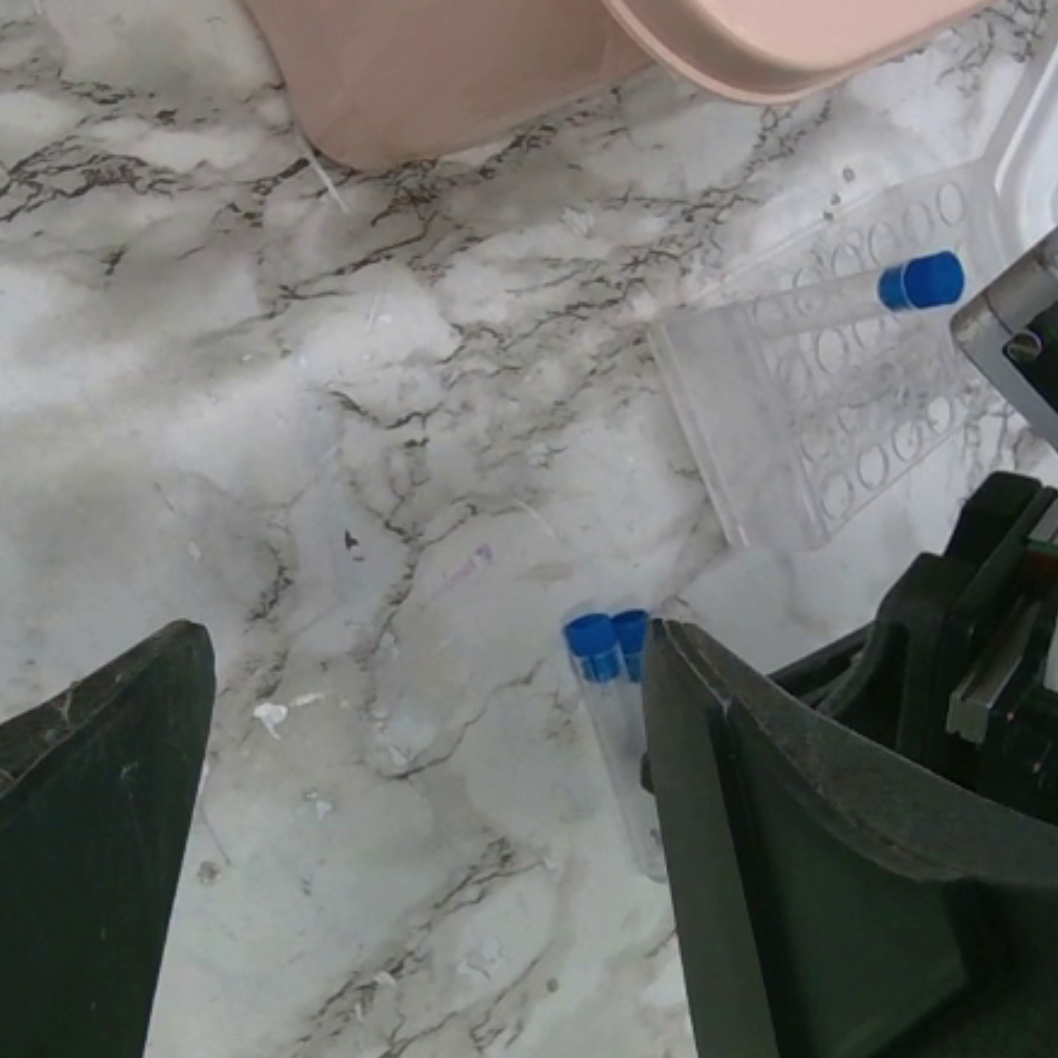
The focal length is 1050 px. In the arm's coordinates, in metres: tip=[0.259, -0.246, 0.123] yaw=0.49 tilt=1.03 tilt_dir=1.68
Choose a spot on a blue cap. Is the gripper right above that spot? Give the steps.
Blue cap: pixel (919, 283)
Where the gripper would land: (199, 614)
Gap right in the picture ~ 0.146 m
Gap up in the picture ~ 0.078 m
Picture right, in the arm's axes = (cos(yaw), sin(yaw)) = (cos(0.49), sin(0.49)) = (0.882, 0.471)
Picture up, in the arm's axes = (-sin(yaw), cos(yaw)) = (-0.471, 0.882)
Move = gap right * picture right + gap up * picture up = 0.146 * (0.882, 0.471) + 0.078 * (-0.471, 0.882) = (0.092, 0.138) m
New position = tip + move = (0.259, -0.246) + (0.092, 0.138) = (0.351, -0.108) m
Length of the move = sqrt(0.092**2 + 0.138**2) = 0.166 m
Lined up (within 0.02 m)? 0.166 >= 0.02, so no
